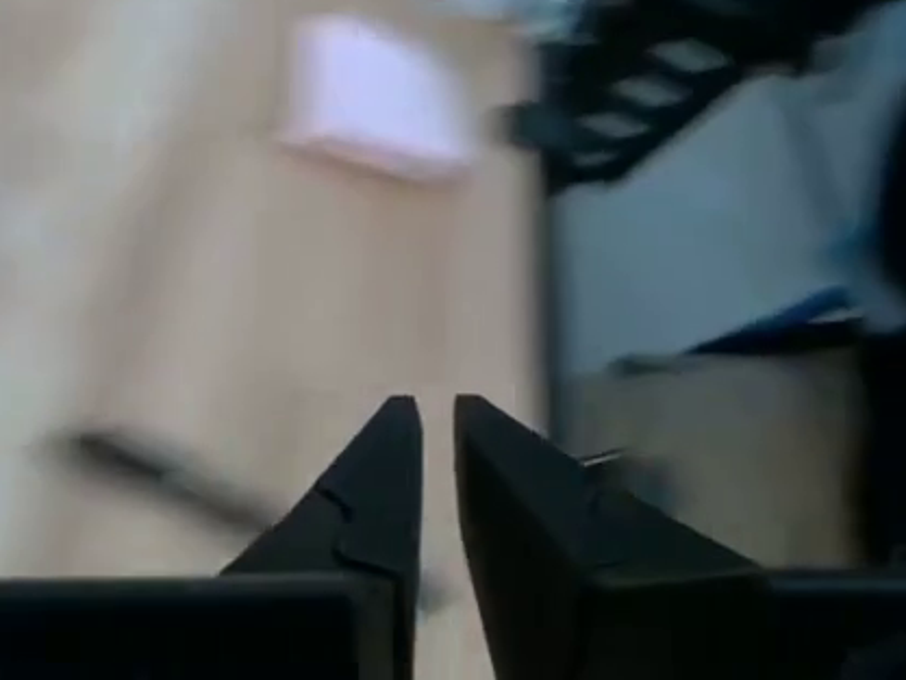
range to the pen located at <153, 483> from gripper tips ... 15.0 centimetres
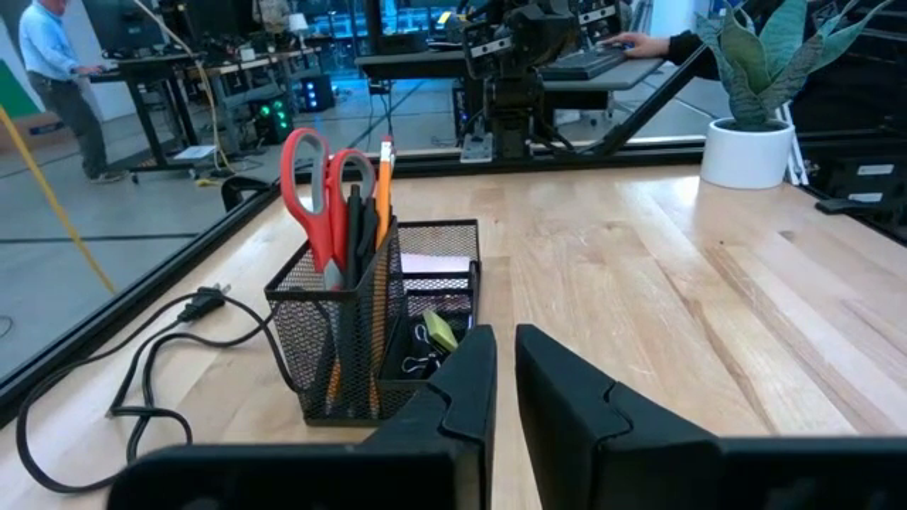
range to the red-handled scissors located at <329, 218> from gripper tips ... 20.9 centimetres
